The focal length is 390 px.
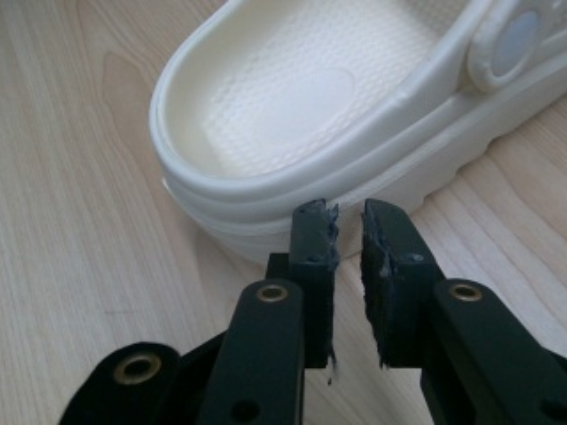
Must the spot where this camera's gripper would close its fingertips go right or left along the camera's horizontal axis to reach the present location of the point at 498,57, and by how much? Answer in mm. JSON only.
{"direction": "right", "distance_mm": 36}

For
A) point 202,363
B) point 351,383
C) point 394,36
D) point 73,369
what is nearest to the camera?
point 202,363

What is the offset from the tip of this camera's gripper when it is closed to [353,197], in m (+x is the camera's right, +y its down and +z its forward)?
(0.002, -0.013, -0.006)

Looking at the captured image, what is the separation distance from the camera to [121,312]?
153mm

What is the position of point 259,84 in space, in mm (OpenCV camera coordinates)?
(-10, -56, 170)

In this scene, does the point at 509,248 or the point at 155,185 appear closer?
the point at 509,248

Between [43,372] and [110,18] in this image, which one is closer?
[43,372]

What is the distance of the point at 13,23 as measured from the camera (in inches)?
9.67

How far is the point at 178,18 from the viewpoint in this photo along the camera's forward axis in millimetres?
216

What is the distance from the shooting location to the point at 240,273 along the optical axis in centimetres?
14.8

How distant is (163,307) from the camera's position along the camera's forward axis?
150 mm

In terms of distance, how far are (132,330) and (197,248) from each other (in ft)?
0.13

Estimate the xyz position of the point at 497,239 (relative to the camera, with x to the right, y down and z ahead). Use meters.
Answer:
(0.075, 0.010, 0.130)

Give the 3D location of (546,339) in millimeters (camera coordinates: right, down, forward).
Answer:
(83, 40, 114)

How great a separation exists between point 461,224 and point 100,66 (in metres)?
0.20

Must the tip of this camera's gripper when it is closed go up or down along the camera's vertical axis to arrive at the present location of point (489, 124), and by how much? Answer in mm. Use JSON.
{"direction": "up", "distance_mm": 37}

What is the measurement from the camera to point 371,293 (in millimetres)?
87

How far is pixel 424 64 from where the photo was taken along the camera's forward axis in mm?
91

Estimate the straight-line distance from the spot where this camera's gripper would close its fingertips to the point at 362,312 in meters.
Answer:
0.03

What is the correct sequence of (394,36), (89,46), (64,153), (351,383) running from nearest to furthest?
(351,383) → (394,36) → (64,153) → (89,46)

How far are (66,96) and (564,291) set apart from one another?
0.789 ft

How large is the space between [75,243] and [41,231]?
2.0 cm

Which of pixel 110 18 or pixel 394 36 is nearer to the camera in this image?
pixel 394 36

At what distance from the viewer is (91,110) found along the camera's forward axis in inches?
7.92

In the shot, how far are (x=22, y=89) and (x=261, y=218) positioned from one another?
190 millimetres

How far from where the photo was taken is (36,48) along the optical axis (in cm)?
23.1
